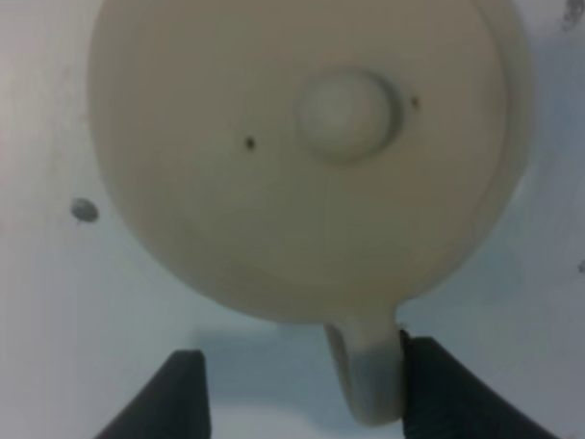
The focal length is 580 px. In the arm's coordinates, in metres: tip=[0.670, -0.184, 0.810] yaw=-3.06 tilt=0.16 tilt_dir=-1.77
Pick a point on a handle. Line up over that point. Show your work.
Handle: at (368, 395)
Spot straight below the gripper: (274, 286)
Gap right in the picture ≈ 0.016 m
Gap up in the picture ≈ -0.008 m
Picture right, in the arm's axes = (cos(yaw), sin(yaw)) = (cos(-3.06), sin(-3.06)) = (-0.997, -0.082)
Picture up, in the arm's axes = (-sin(yaw), cos(yaw)) = (0.082, -0.997)
Move = gap right × picture right + gap up × picture up = 0.016 × (-0.997, -0.082) + (-0.008) × (0.082, -0.997) = (-0.017, 0.007) m
New position = tip + move = (0.670, -0.184) + (-0.017, 0.007) = (0.653, -0.177) m
Distance to move = √((-0.017)² + 0.007²) = 0.018 m
Lined up to begin with (within 0.02 m)? 0.018 < 0.02, so yes
